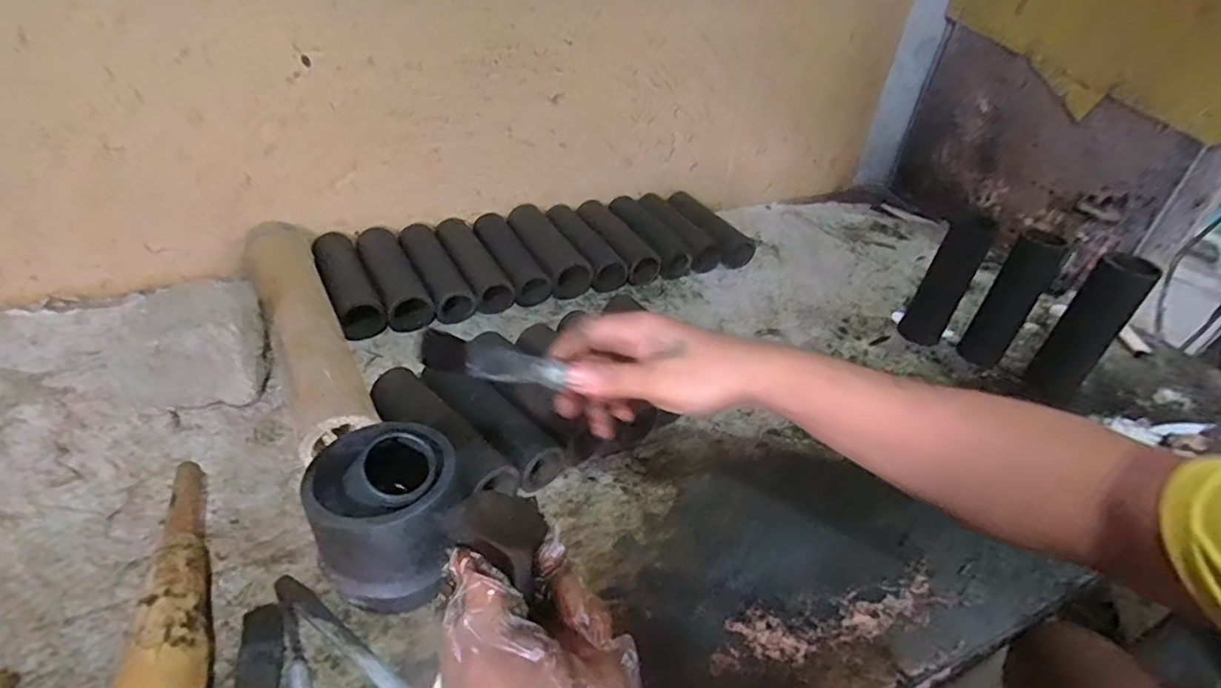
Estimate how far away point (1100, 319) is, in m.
0.67
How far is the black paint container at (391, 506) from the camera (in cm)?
43.3
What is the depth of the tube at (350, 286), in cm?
73.6
